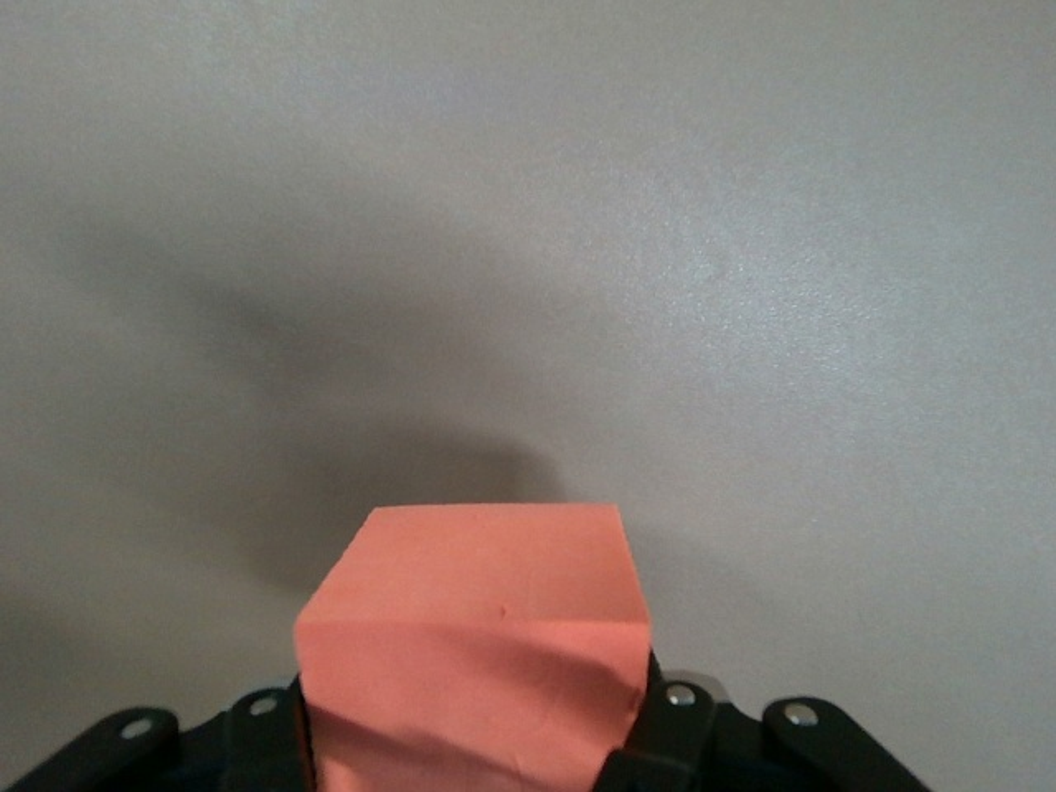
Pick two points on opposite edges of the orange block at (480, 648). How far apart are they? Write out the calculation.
Real size ≈ 6.0 cm
Edge pixels: (297, 648), (649, 648)
Apparent size = 649 - 297 = 352 px
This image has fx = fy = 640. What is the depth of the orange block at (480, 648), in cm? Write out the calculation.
Distance from the camera = focal length · real size / apparent size = 640 · 6.0 / 352 = 10.9 cm
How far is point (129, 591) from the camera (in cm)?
22.9
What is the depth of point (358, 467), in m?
0.217
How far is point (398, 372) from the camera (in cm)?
21.0
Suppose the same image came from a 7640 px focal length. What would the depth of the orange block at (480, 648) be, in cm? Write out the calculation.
Distance from the camera = focal length · real size / apparent size = 7640 · 6.0 / 352 = 130.2 cm
